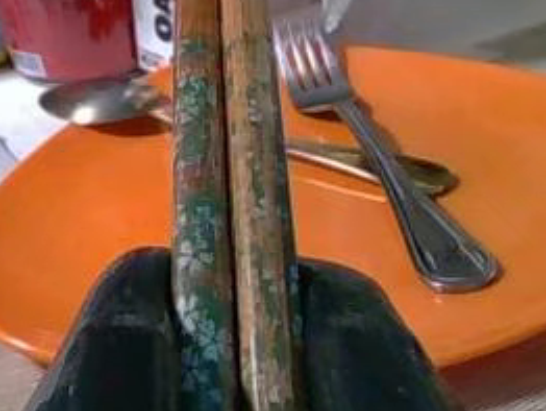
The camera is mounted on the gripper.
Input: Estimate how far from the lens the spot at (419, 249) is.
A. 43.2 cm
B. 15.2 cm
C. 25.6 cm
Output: C
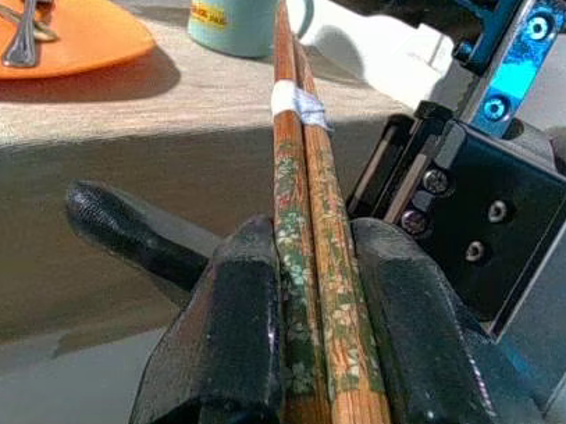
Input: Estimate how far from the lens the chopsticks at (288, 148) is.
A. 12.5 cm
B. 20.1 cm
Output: A
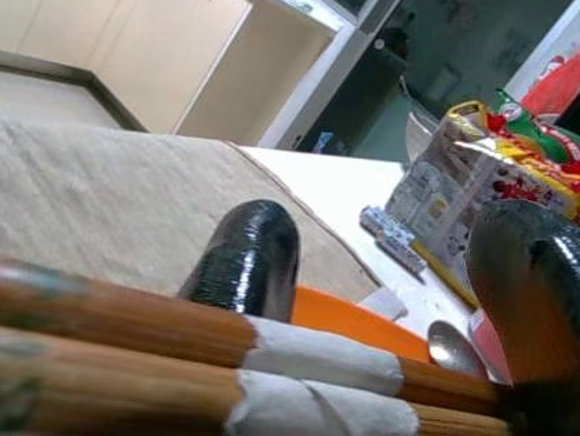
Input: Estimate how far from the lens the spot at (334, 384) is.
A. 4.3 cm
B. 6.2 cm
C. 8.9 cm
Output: B
